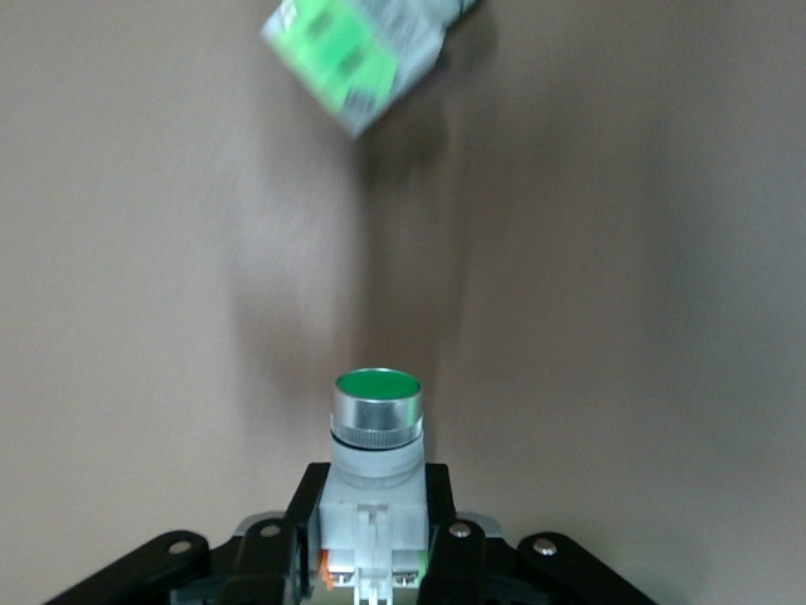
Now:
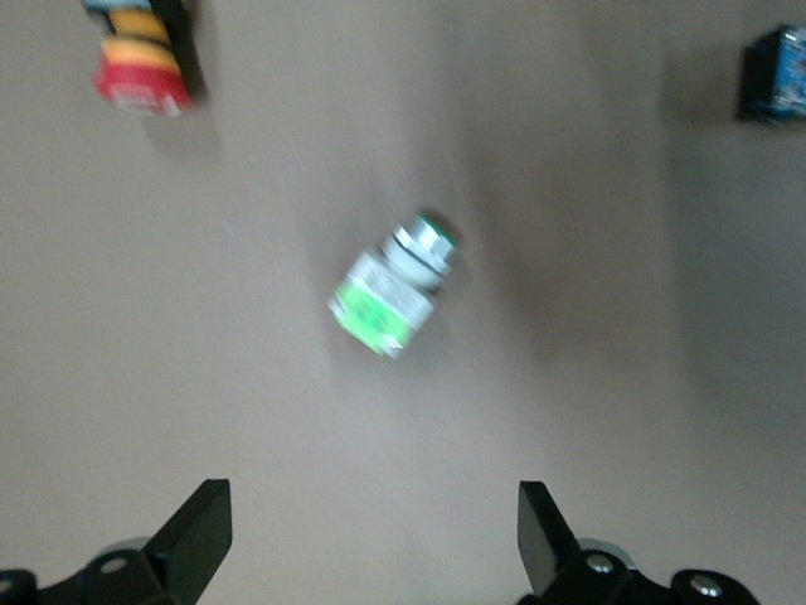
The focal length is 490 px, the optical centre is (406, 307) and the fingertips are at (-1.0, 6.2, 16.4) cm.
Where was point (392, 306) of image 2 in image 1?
[381, 32]
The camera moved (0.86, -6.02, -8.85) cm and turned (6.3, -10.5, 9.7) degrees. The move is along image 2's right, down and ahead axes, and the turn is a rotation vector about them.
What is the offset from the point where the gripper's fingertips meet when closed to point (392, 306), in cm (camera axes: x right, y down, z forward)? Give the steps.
Same point in image 1: (381, 32)
Lens distortion: small
Without the rotation = (381, 32) rotated by (-6.3, 10.5, -9.7) degrees = (430, 99)
Shift in y = 99 - 306 = -207 px
Pixels from centre = 99 - 307 = -208 px
Depth = (focal length * move down - pixels from centre * move ahead) / shift = (490 * (-6.02) - (-208) * (-8.85)) / (-207) = (-2949.8 - 1840.8) / (-207) = -4790.6 / (-207) = 23.1 cm
Right of the camera = (x - centre x) * depth / focal length = (392 - 406) * 23.1 / 490 = -0.7 cm
Down from the camera = (y - centre y) * depth / focal length = (306 - 307) * 23.1 / 490 = 0.0 cm
From the fingertips = (right, down, depth) - fingertips = (-0.7, 0.0, 23.1) - (-1.0, 6.2, 16.4) = (0.3, -6.2, 6.7) cm
If I closed now, would that point be between the fingertips? no
